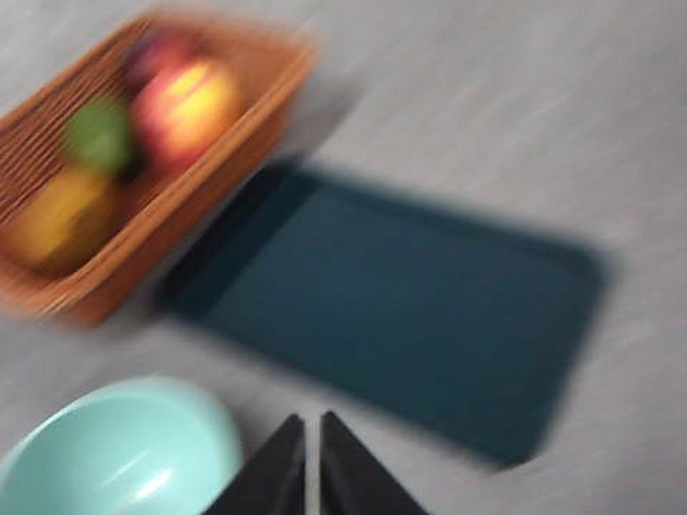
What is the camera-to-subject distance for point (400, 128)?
541 millimetres

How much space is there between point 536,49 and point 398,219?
24.1cm

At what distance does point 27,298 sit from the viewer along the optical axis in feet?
1.22

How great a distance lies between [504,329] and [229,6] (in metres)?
0.50

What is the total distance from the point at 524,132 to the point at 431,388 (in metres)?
0.25

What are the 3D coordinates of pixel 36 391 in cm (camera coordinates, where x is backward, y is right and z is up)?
(-40.0, -19.5, -8.5)

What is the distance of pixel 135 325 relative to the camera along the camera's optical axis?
42.8cm

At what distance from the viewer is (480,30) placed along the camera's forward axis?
0.62 meters

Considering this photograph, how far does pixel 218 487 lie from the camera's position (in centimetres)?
32.8

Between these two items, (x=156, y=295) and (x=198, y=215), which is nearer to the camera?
(x=156, y=295)

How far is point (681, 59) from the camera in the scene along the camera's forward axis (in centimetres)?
55.8

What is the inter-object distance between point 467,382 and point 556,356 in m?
0.05

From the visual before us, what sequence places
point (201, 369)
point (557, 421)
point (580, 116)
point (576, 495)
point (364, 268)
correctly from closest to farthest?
point (576, 495) < point (557, 421) < point (201, 369) < point (364, 268) < point (580, 116)

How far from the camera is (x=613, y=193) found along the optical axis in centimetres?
46.5

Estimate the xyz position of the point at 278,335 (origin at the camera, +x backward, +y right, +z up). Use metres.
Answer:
(-0.407, -0.041, -0.050)

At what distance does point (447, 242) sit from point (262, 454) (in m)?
0.36

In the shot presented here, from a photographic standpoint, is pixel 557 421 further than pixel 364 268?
No

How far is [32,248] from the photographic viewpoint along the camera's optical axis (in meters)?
0.46

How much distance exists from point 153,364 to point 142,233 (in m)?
0.08

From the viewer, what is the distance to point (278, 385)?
15.21 inches

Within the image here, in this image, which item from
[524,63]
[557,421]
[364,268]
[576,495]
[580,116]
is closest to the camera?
[576,495]

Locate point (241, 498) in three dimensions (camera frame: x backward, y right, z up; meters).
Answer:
(-0.088, -0.014, -0.033)

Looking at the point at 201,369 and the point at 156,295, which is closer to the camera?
the point at 201,369
